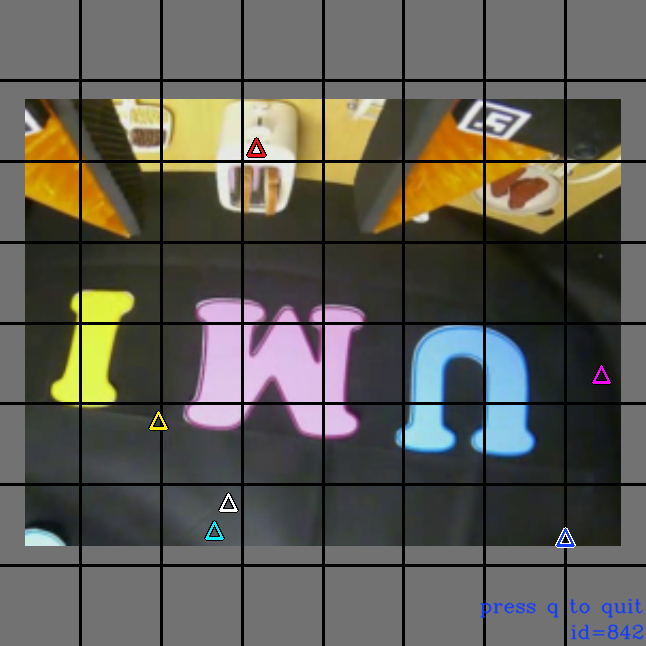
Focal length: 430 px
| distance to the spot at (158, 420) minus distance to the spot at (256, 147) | 214 mm |
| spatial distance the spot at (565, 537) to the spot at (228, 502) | 809 mm |
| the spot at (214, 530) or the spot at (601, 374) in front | The spot at (214, 530) |
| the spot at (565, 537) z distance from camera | 805 mm |
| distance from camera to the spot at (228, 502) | 768 mm |
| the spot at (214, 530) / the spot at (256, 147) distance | 796 mm |
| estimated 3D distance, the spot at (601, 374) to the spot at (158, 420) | 1046 mm |
